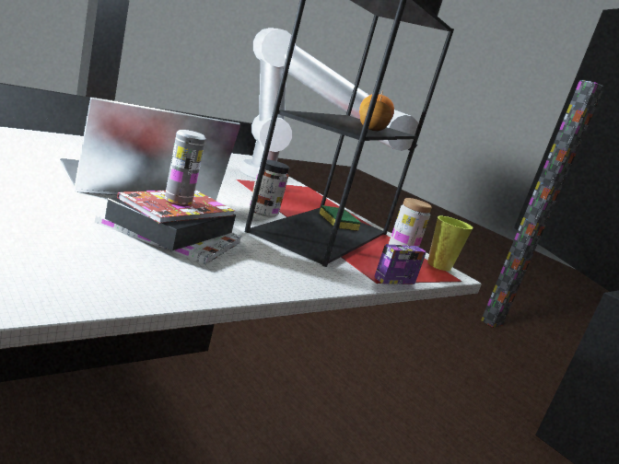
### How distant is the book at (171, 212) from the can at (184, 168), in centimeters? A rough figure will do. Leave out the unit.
8

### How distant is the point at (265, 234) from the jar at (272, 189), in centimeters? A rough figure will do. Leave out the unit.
17

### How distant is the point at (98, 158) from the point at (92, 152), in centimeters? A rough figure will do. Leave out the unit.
2

